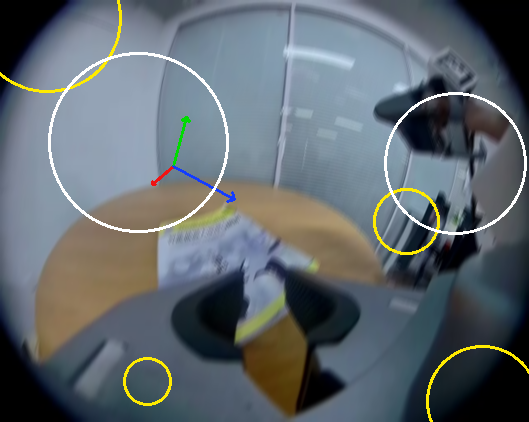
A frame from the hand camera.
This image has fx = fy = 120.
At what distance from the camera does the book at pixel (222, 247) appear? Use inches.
8.5
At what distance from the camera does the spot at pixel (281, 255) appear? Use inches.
8.6
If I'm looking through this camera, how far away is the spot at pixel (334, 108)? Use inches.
25.1
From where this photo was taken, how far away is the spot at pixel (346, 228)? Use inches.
13.8
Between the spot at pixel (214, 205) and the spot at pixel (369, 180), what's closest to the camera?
spot at pixel (214, 205)
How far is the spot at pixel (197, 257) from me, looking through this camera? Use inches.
7.2
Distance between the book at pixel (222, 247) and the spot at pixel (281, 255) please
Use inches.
4.2
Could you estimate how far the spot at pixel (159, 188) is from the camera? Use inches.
20.0
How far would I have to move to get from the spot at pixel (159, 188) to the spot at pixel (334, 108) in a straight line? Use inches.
45.5
